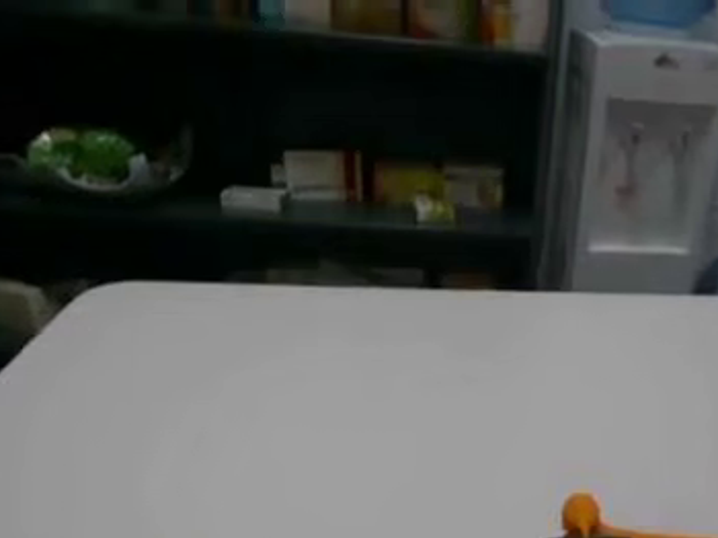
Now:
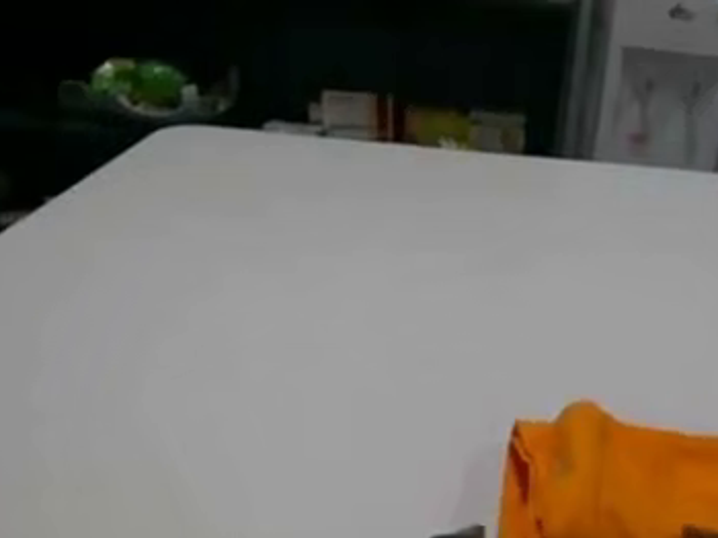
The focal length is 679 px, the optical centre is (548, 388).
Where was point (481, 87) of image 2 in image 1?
[453, 139]
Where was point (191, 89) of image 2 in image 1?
[140, 158]
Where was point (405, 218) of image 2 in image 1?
[404, 427]
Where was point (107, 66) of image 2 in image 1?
[45, 138]
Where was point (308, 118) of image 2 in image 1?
[270, 180]
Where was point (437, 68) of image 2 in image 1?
[407, 122]
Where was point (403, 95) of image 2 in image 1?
[371, 152]
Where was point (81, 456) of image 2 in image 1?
out of view
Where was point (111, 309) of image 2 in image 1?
out of view
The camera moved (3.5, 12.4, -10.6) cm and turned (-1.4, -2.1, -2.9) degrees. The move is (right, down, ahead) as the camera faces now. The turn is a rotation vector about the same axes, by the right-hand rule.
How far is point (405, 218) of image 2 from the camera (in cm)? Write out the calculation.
Match in image 1: (404, 427)
Lens distortion: small
Corrected for the turn = (404, 427) rotated by (1.4, 2.1, 2.9) degrees = (429, 404)
Shift in y = 404 - 218 = 186 px
Pixels from centre = 404 - 388 = 16 px
Depth = (focal length * move down - pixels from centre * move ahead) / shift = (679 * 12.4 - 16 * (-10.6)) / 186 = (8419.6 - (-169.6)) / 186 = 8589.2 / 186 = 46.2 cm
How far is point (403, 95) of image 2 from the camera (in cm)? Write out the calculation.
Match in image 1: (371, 152)
Lens distortion: small
Corrected for the turn = (371, 152) rotated by (1.4, 2.1, 2.9) degrees = (408, 127)
Shift in y = 127 - 95 = 32 px
Pixels from centre = 127 - 388 = -261 px
Depth = (focal length * move down - pixels from centre * move ahead) / shift = (679 * 12.4 - (-261) * (-10.6)) / 32 = (8419.6 - 2766.6) / 32 = 5653 / 32 = 176.7 cm
